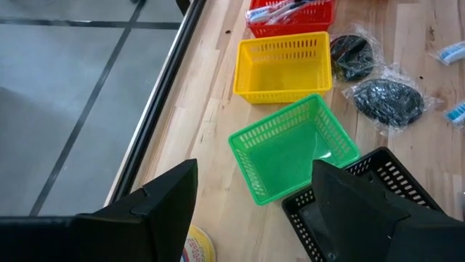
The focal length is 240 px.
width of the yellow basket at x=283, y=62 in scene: 0.152 m
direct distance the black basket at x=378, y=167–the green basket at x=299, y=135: 0.120 m
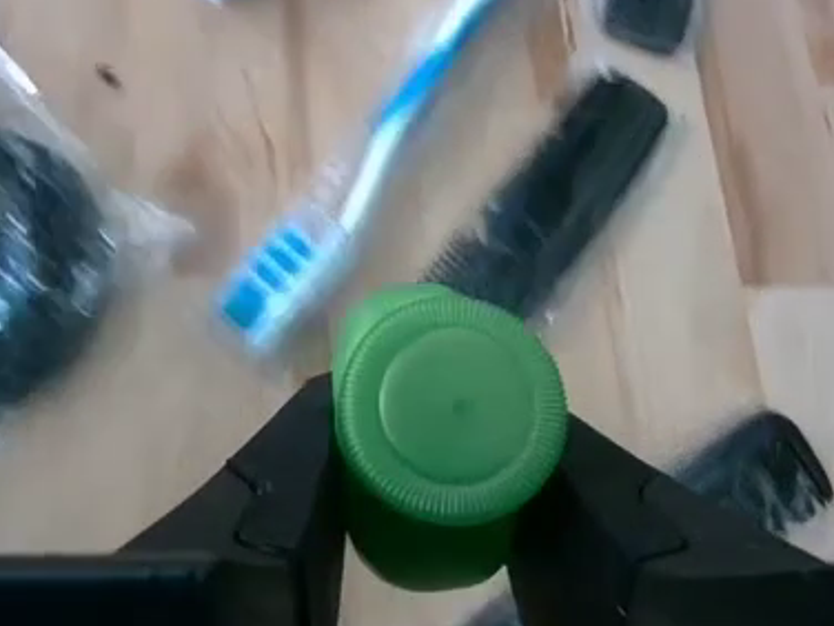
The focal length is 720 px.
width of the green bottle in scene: 0.024 m
